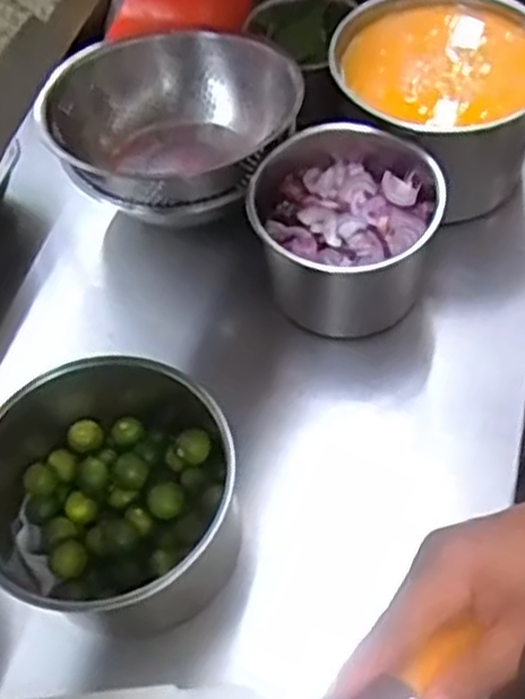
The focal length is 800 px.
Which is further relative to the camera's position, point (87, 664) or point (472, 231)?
point (472, 231)

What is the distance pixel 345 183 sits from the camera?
68.8 centimetres

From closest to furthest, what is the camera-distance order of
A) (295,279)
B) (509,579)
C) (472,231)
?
1. (509,579)
2. (295,279)
3. (472,231)

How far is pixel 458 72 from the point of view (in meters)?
0.71

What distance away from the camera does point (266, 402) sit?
65.4cm

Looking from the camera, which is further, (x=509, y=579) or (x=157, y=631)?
(x=157, y=631)

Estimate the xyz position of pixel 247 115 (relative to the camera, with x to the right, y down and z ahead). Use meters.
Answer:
(-0.014, -0.227, 0.796)

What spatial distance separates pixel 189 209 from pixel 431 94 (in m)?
0.23

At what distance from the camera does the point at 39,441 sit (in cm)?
62.4

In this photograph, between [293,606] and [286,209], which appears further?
[286,209]

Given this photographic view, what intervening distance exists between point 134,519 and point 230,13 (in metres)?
0.55

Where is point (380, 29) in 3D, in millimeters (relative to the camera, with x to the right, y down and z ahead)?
(111, -297, 758)

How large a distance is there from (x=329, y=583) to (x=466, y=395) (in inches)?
7.85

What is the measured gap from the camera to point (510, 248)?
0.76 metres

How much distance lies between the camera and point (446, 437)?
0.66 m

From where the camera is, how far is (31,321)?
74.4cm

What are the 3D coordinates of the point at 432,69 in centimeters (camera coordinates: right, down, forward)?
(15.1, -24.8, 71.8)

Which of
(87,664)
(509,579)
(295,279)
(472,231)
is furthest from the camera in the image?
(472,231)

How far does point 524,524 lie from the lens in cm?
36.3

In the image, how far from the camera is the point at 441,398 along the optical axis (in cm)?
67.7

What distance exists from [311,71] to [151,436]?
36.2 centimetres

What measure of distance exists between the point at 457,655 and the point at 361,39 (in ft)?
1.88

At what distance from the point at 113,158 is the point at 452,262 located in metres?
0.33
